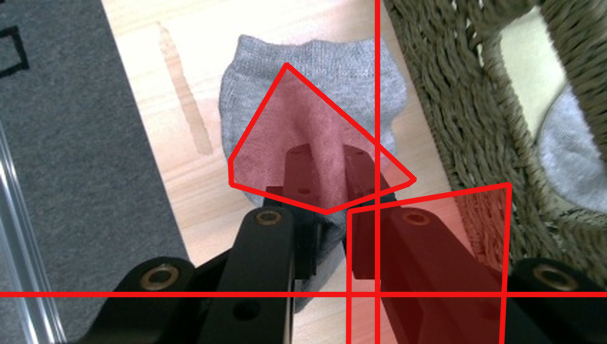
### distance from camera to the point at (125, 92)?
Around 0.832m

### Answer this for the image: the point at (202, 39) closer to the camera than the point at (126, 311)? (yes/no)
No

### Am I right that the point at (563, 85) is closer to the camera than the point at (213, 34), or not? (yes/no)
Yes

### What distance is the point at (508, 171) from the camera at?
Around 0.140m

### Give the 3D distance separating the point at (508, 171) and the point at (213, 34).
Around 0.183m

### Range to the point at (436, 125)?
Around 0.188m

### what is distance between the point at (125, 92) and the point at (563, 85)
Around 0.926m

